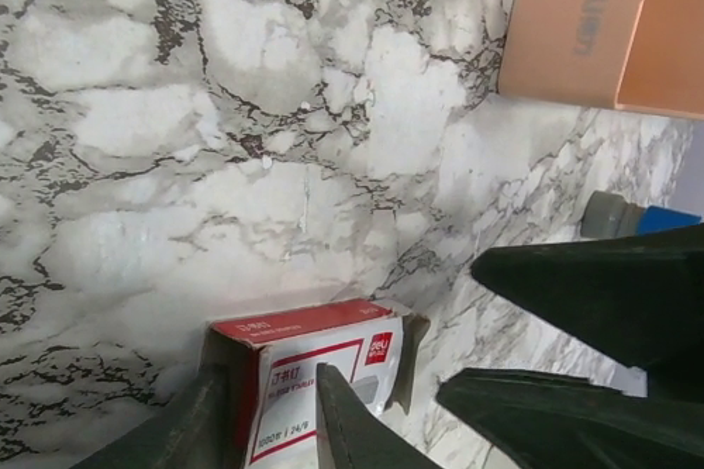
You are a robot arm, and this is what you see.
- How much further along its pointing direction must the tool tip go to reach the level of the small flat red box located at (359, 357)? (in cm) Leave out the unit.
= 1.7
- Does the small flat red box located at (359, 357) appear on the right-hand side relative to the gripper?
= yep
